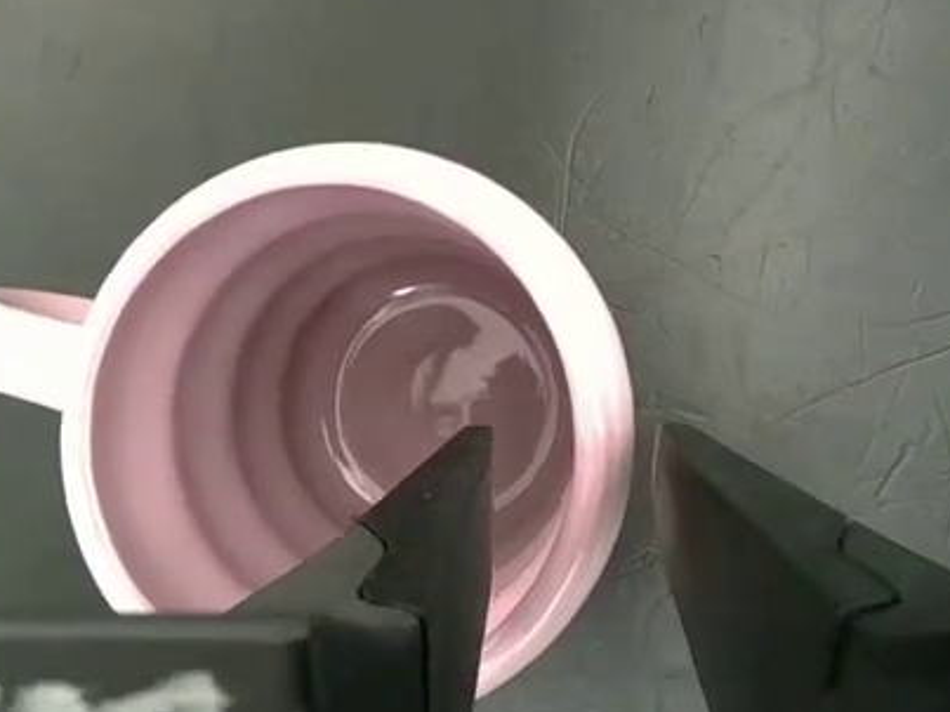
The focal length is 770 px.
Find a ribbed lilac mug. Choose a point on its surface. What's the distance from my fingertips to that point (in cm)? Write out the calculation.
Where the fingertips would meet: pixel (574, 457), depth ≈ 10.9 cm
Ribbed lilac mug: pixel (345, 310), depth ≈ 16.7 cm
Forward = object depth − fingertip depth = 16.7 − 10.9 = 5.8 cm
Right of the fingertips ≈ -4.4 cm
Down from the fingertips ≈ -2.2 cm
Total distance = √(forward² + right² + down²) = √(5.8² + (-4.4)² + (-2.2)²) = 7.6 cm
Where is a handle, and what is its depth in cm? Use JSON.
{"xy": [1, 335], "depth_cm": 12.8}
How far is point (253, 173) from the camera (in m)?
0.112
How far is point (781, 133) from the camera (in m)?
0.207
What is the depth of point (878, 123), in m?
0.204
